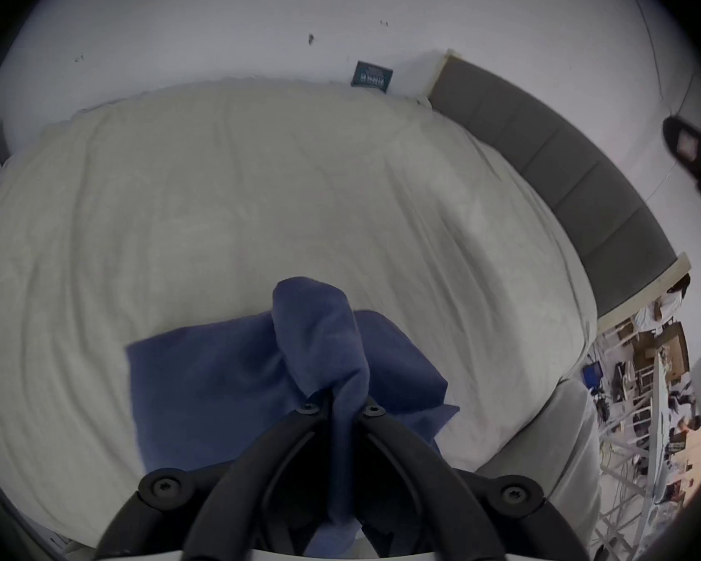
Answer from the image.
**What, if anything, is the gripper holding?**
A piece of blue fabric.

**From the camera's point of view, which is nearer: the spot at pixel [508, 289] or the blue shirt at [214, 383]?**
The blue shirt at [214, 383]

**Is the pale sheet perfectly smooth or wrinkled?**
Wrinkled.

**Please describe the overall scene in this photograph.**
A black gripper is positioned over a bed-like surface covered with a pale, wrinkled sheet, and a blue cloth is gathered between its jaws. A grey padded panel resembling a headboard stands along one edge, next to a white wall. In the background on the right, there is a cluttered room with white metal frames and what appear to be several people.

